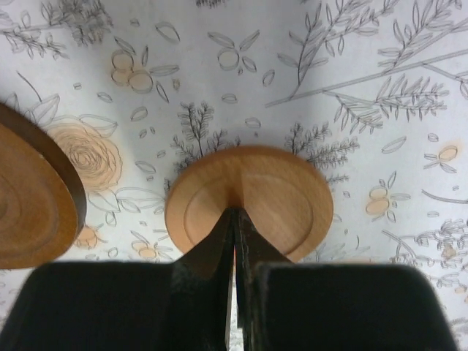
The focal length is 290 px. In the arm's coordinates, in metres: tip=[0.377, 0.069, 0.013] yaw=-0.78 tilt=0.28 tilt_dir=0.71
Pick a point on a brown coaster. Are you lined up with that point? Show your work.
Brown coaster: pixel (285, 195)
Where the gripper would land: (235, 205)
Error right in the picture ≈ 0.025 m
Error up in the picture ≈ 0.012 m
Picture right, in the arm's axes = (cos(yaw), sin(yaw)) = (cos(-0.78), sin(-0.78)) = (0.711, -0.703)
Picture up, in the arm's axes = (-sin(yaw), cos(yaw)) = (0.703, 0.711)
Move = error right × picture right + error up × picture up = 0.025 × (0.711, -0.703) + 0.012 × (0.703, 0.711) = (0.026, -0.009) m
Goal = tip + move = (0.377, 0.069) + (0.026, -0.009) = (0.403, 0.060) m
Distance to move = √(0.026² + (-0.009)²) = 0.028 m
Lined up (within 0.02 m)? 0.028 ≥ 0.02, so no
